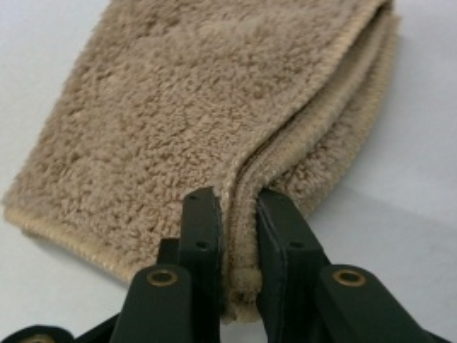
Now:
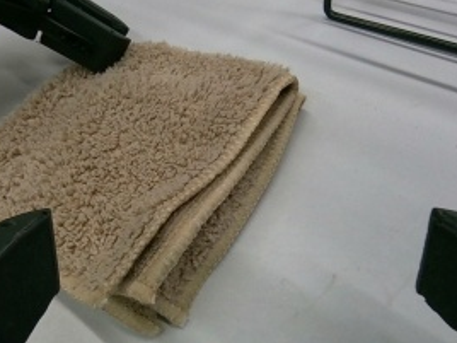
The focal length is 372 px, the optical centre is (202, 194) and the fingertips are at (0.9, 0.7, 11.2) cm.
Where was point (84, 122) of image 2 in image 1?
[139, 102]
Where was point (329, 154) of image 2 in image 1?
[451, 76]
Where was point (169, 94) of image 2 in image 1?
[226, 43]
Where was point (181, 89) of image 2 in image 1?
[239, 32]
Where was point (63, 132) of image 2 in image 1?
[119, 119]
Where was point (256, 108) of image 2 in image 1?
[347, 26]
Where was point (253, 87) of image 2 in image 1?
[337, 7]
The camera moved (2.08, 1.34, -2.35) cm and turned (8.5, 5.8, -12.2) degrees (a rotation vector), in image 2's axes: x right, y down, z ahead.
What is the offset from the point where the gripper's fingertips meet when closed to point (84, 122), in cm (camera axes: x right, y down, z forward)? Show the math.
Match in image 1: (139, 102)
Lens distortion: small
Corrected for the turn = (139, 102) rotated by (-8.5, -5.8, 12.2) degrees = (117, 142)
Shift in x = 117 - 84 = 33 px
Pixels from centre = 117 - 202 = -85 px
Depth = (focal length · move right - pixels from centre · move ahead) / shift = (372 · 2.08 - (-85) · (-2.35)) / 33 = (773.76 - 199.75) / 33 = 574.01 / 33 = 17.4 cm
Right of the camera = (x - centre x) · depth / focal length = (84 - 202) · 17.4 / 372 = -5.5 cm
Down from the camera = (y - centre y) · depth / focal length = (122 - 194) · 17.4 / 372 = -3.4 cm
From the fingertips = (right, down, depth) - fingertips = (-5.5, -3.4, 17.4) - (0.9, 0.7, 11.2) = (-6.4, -4.1, 6.2) cm
Would closing now pinch that exact spot? no
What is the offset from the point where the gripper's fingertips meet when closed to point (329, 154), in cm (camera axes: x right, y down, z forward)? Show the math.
Match in image 1: (451, 76)
Lens distortion: small
Corrected for the turn = (451, 76) rotated by (-8.5, -5.8, 12.2) degrees = (407, 185)
Shift in x = 407 - 329 = 78 px
Pixels from centre = 407 - 202 = 205 px
Depth = (focal length · move right - pixels from centre · move ahead) / shift = (372 · 2.08 - 205 · (-2.35)) / 78 = (773.76 - (-481.75)) / 78 = 1255.51 / 78 = 16.1 cm
Right of the camera = (x - centre x) · depth / focal length = (329 - 202) · 16.1 / 372 = 5.5 cm
Down from the camera = (y - centre y) · depth / focal length = (154 - 194) · 16.1 / 372 = -1.7 cm
From the fingertips = (right, down, depth) - fingertips = (5.5, -1.7, 16.1) - (0.9, 0.7, 11.2) = (4.6, -2.4, 4.9) cm
Would closing now pinch that exact spot? no
